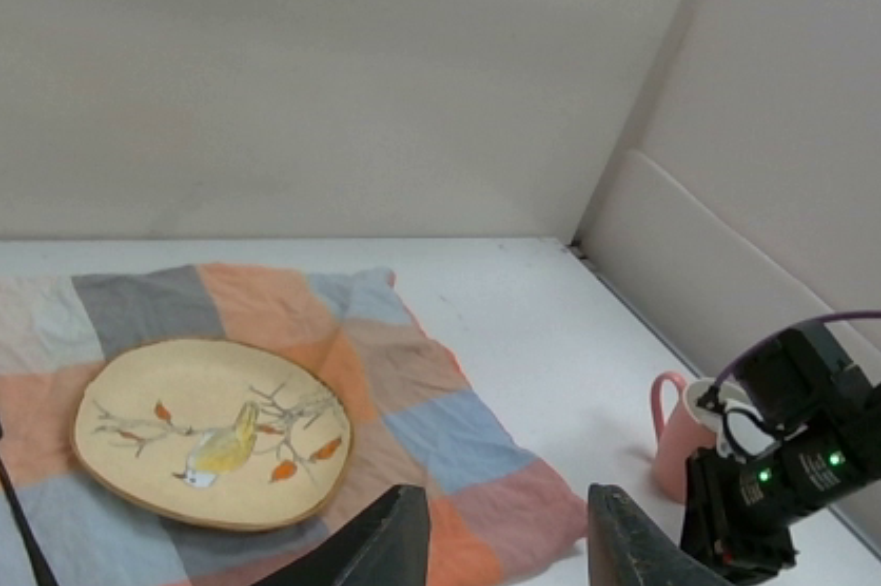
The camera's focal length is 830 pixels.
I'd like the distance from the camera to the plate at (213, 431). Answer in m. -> 0.615m
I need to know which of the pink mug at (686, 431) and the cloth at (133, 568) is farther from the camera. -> the pink mug
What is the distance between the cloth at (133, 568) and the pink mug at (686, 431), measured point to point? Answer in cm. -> 46.1cm
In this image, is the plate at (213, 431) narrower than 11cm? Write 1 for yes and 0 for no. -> 0
